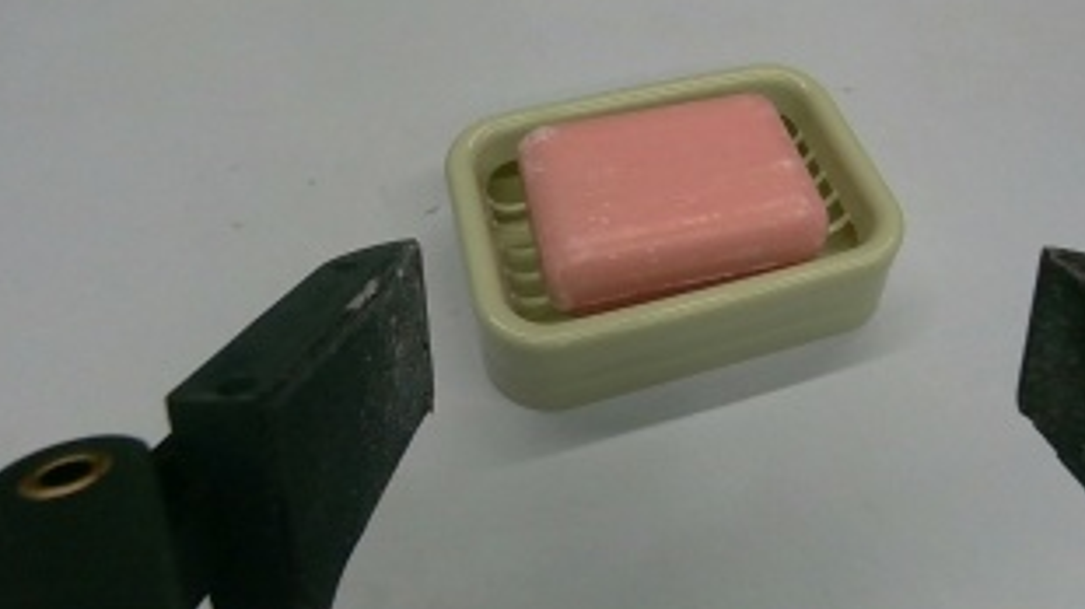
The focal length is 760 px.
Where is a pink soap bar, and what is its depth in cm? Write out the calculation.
Pixel: (673, 197)
Edges: (533, 227), (803, 168)
Size in pixels = sqrt((803 - 533)^2 + (227 - 168)^2) = 276 px
Physical size ≈ 7.4 cm
Depth = focal length * physical size / size in pixels = 760 * 7.4 / 276 = 20.4 cm
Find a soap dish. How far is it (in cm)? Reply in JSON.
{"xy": [565, 362], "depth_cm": 19.4}
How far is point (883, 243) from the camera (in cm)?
20.8
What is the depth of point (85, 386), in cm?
21.1
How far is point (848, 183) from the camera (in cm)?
22.7
